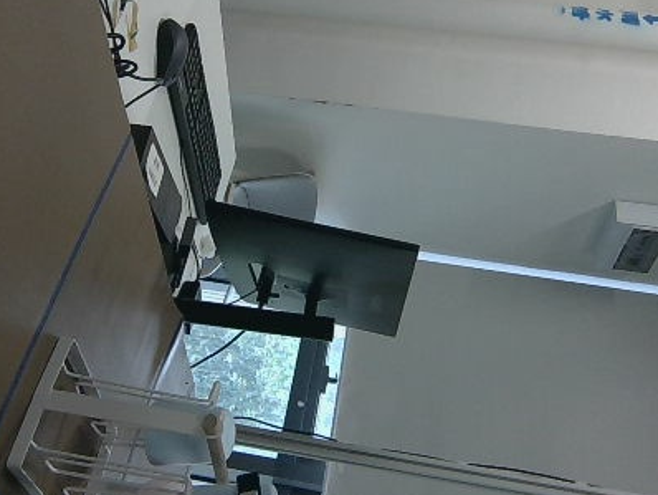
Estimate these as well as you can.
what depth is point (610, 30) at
8.1 ft
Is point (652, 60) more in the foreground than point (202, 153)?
no
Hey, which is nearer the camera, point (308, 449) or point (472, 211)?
point (308, 449)
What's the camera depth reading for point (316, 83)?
8.2 ft
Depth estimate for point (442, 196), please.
9.1 ft
